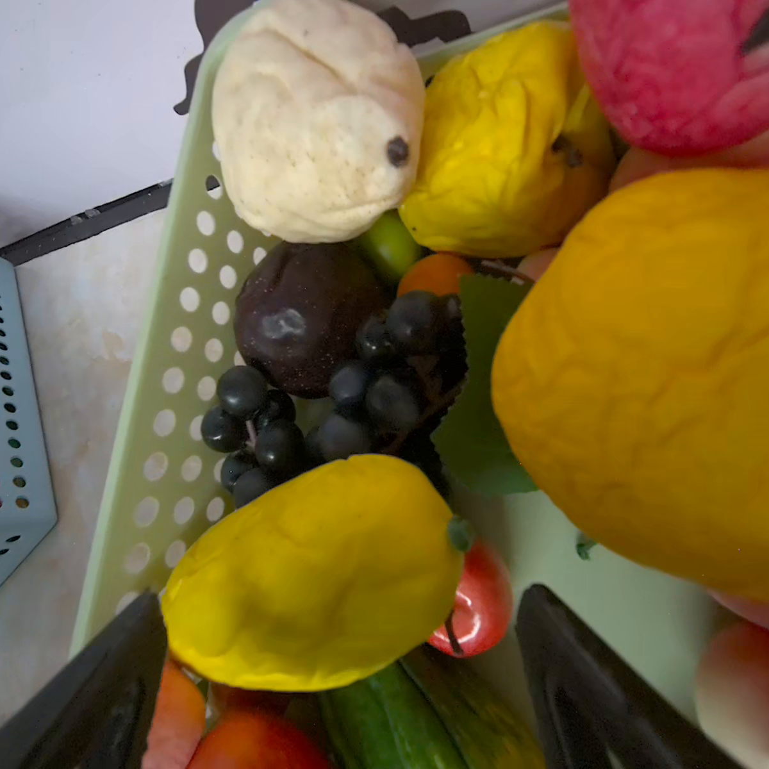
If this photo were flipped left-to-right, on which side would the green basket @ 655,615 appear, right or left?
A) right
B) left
B) left
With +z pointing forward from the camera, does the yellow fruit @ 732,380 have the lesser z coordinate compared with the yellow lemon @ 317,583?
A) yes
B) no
A) yes
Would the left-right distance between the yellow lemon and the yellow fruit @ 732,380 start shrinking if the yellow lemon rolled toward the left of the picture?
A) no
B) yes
A) no
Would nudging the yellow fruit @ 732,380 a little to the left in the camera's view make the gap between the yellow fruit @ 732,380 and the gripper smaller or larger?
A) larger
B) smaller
B) smaller
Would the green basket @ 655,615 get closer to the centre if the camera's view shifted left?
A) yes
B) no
B) no
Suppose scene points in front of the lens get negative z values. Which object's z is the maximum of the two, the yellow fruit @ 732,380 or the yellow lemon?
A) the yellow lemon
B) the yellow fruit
B) the yellow fruit
